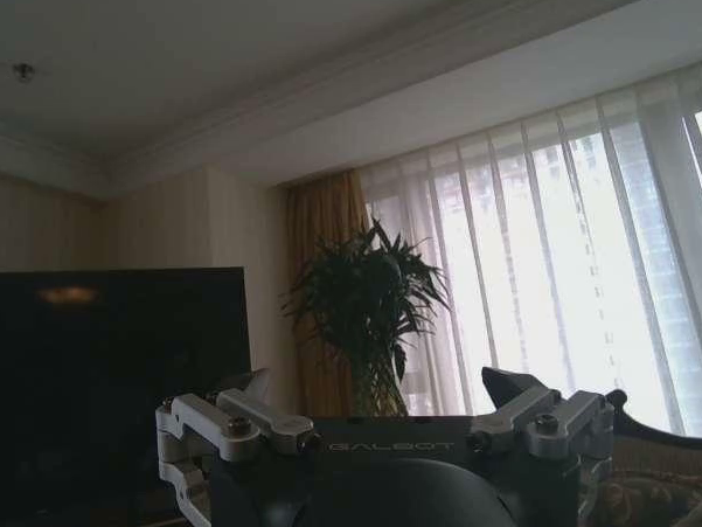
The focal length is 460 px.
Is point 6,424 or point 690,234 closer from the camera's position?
point 6,424

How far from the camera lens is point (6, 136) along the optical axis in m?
2.275

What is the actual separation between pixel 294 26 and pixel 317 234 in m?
1.228

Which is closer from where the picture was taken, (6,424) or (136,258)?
(6,424)

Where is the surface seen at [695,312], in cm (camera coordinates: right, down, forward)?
(158.0, 22.5, 207.9)

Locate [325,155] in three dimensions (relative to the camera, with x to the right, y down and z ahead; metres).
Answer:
(-0.139, -0.581, 2.501)

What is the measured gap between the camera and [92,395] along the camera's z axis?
1.837 metres

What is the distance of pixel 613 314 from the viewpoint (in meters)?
2.216

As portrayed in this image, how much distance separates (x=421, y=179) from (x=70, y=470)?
223.6cm

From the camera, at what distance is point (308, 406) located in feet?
8.740

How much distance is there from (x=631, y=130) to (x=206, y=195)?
2181 millimetres

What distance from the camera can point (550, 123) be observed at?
8.130ft

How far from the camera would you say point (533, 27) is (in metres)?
1.717

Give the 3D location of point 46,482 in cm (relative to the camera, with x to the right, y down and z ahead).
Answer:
(-115.8, 83.1, 172.4)

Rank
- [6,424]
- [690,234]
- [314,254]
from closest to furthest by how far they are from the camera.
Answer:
1. [6,424]
2. [690,234]
3. [314,254]

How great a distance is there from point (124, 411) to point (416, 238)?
1.741 meters

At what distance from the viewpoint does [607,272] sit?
2.256 metres

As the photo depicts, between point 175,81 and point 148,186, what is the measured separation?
0.708 metres

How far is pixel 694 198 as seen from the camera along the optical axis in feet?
7.051

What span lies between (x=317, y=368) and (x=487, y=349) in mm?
978

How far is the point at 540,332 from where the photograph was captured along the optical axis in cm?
234.6

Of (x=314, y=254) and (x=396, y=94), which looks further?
(x=314, y=254)

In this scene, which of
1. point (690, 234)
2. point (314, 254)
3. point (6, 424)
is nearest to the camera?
point (6, 424)
